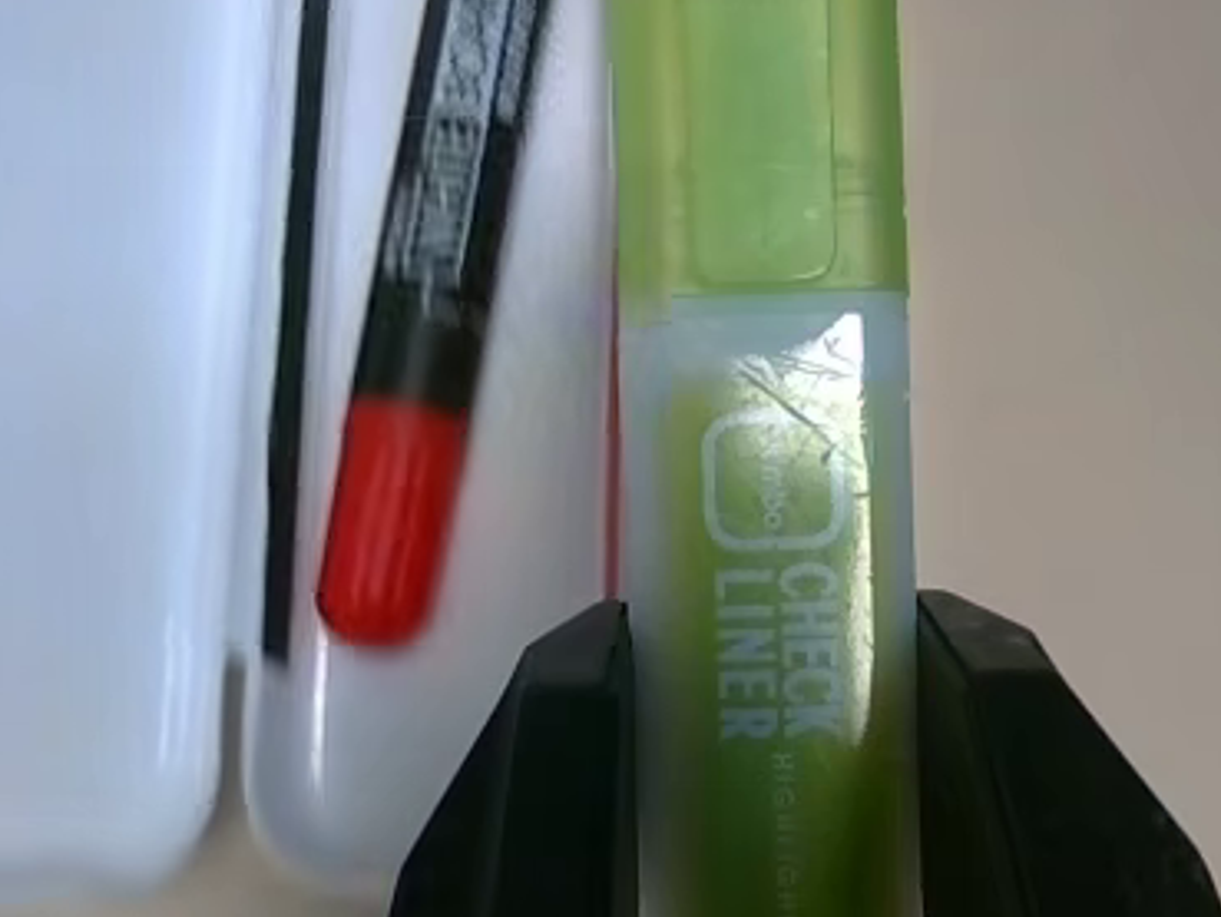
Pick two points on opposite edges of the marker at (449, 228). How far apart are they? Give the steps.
Real size ≈ 1.6 cm
Endpoints: (384, 216), (501, 238)
Size in the image = √((501 − 384)² + (238 − 216)²) = 119 px
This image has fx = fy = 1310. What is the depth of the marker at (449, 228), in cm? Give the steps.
Distance = focal length × real size / size in the image = 1310 × 1.6 / 119 = 17.6 cm
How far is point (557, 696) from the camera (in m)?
0.104
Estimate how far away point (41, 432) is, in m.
0.158
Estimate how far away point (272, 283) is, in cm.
18.4
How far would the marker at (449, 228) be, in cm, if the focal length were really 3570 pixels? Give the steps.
Distance = focal length × real size / size in the image = 3570 × 1.6 / 119 = 48.0 cm
